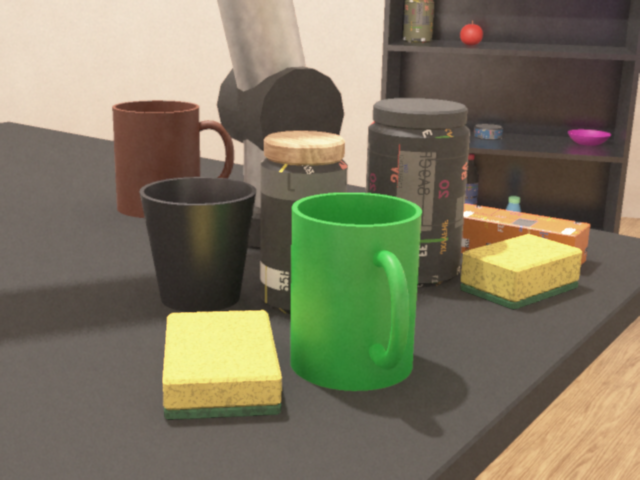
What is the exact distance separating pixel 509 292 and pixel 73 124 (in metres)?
4.084

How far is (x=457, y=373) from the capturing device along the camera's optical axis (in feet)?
1.852

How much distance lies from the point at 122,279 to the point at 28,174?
0.425 m

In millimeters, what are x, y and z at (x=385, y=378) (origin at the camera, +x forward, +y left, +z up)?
(541, -41, -87)

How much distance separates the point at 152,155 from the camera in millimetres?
881

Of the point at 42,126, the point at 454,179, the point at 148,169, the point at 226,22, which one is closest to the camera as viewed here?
the point at 454,179

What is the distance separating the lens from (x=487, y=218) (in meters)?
0.796

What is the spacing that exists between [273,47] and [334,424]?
1.272ft

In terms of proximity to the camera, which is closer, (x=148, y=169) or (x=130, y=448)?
(x=130, y=448)

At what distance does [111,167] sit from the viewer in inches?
44.41

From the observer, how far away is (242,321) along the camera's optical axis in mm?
576

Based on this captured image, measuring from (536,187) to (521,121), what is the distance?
0.216m

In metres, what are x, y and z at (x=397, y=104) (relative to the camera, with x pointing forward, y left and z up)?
(0.707, -0.063, 0.111)

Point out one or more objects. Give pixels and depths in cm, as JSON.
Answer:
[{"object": "sponge", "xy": [520, 271], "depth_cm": 66.6}, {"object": "mug", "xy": [354, 289], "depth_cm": 51.8}]

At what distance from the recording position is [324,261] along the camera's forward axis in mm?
518

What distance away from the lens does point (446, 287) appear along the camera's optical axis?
72.0 cm

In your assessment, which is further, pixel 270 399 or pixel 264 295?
pixel 264 295

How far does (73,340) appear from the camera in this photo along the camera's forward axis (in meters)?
0.601
